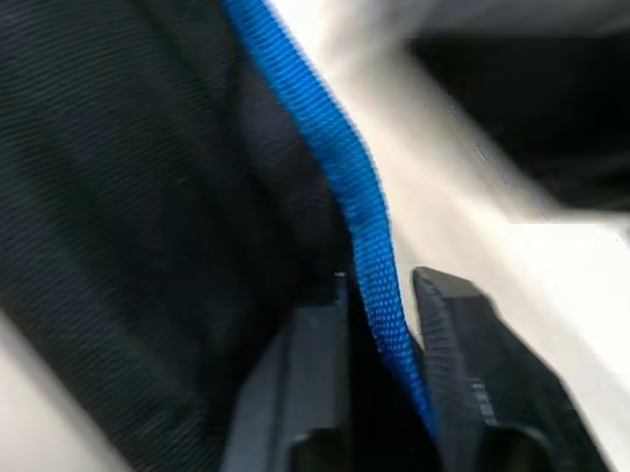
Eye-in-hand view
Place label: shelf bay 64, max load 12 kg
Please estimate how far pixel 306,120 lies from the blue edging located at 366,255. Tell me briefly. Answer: Looks like 31 mm.
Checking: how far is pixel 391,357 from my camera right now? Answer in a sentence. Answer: Pixel 391,357 sits about 88 mm away.
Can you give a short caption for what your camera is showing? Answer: A close-up of dark fabric with a bright blue woven edge between two dark gripper fingers.
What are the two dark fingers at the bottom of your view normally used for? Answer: Gripping and holding objects
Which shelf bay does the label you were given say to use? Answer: Bay 64
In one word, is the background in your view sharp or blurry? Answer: Blurry
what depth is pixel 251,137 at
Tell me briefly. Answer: Roughly 93 mm from the viewpoint.
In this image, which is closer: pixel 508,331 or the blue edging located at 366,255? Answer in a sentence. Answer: That's pixel 508,331.
